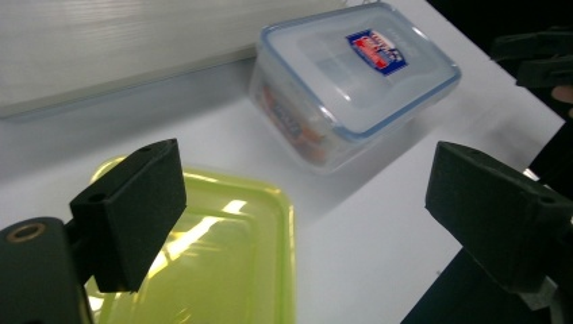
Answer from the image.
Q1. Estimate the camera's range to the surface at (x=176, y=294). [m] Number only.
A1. 0.175

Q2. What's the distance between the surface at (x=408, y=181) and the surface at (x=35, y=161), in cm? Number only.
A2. 30.4

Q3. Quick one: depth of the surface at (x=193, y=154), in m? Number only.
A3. 0.230

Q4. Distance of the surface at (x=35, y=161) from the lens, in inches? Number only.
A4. 7.5

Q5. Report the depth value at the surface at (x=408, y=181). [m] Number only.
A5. 0.291

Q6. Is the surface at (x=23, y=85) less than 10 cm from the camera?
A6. no

